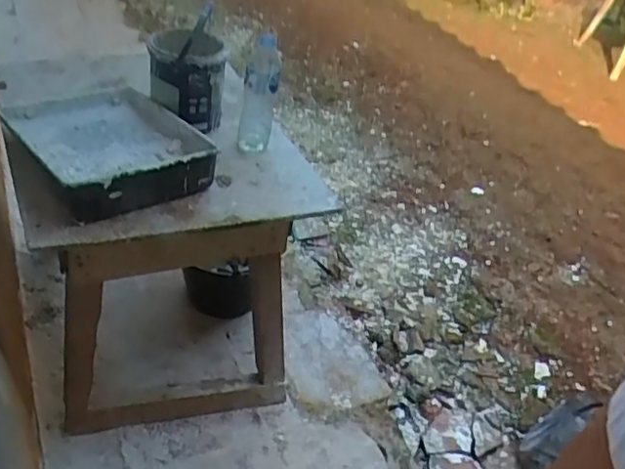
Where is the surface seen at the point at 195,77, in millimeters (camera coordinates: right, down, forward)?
(-231, -310, 1168)

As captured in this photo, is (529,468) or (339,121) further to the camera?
(339,121)

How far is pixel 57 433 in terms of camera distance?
4.012 ft

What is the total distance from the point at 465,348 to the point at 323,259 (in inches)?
20.88

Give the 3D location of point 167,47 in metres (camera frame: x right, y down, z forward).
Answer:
(-0.296, -0.382, 1.202)

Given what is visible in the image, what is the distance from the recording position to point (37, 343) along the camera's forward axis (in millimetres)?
1403

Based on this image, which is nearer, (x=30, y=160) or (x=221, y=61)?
(x=30, y=160)

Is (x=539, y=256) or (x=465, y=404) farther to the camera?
(x=539, y=256)

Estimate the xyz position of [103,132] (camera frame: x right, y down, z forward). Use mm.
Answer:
(-417, -203, 1164)

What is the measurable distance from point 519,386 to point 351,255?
668mm

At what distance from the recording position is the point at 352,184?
2.40 meters

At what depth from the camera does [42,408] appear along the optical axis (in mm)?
1268

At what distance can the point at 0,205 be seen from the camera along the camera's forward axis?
1.46 meters

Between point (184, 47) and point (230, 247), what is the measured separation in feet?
1.34

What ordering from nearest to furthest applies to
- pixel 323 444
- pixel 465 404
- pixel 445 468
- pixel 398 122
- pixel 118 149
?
pixel 118 149
pixel 323 444
pixel 445 468
pixel 465 404
pixel 398 122

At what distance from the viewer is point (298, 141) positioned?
2.73 meters

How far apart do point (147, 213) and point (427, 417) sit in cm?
92.7

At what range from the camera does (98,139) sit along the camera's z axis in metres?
1.14

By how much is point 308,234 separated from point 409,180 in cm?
62.3

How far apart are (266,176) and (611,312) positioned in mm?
1355

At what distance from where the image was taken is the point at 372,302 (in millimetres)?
1850

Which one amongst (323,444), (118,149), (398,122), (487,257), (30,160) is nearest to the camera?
(30,160)

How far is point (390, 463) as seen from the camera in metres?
1.29
